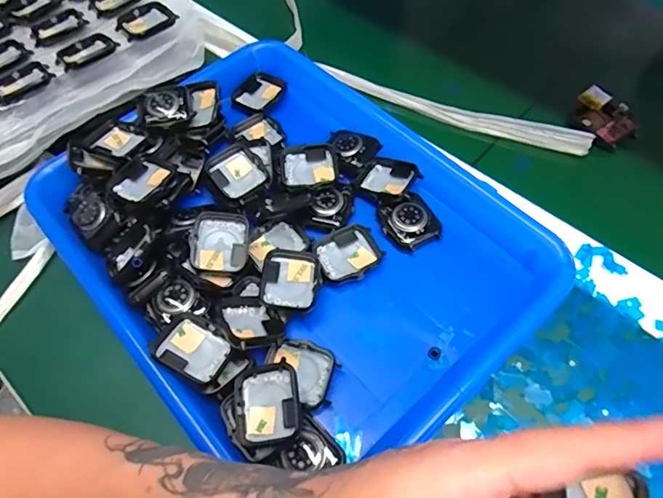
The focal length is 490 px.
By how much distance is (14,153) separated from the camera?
0.386 meters

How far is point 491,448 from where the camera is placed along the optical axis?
0.571 ft

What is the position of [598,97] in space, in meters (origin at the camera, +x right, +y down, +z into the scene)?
(0.221, -0.125, 0.405)

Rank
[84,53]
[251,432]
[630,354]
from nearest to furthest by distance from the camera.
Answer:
[251,432]
[630,354]
[84,53]

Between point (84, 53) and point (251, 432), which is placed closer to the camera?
point (251, 432)

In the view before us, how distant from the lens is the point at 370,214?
0.364 metres

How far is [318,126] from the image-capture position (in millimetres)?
410

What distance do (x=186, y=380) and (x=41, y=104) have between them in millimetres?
265

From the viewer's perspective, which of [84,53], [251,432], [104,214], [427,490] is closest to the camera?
[427,490]

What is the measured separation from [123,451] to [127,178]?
0.201 meters

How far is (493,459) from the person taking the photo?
17.0 cm

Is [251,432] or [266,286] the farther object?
[266,286]

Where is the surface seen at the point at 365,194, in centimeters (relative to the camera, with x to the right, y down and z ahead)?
(2.6, -4.1, 37.0)

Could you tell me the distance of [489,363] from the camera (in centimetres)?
28.4

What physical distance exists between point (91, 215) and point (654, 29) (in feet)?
8.156

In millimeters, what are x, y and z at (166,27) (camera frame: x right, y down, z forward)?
(-143, -191, 422)

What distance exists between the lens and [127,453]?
0.226m

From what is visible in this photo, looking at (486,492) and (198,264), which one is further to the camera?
(198,264)

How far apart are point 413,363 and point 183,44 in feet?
1.101

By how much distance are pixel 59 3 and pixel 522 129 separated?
1.402ft

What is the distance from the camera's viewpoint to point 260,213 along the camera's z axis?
0.334 m

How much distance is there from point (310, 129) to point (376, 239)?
11.9 centimetres

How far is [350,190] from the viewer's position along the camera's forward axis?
0.371 meters
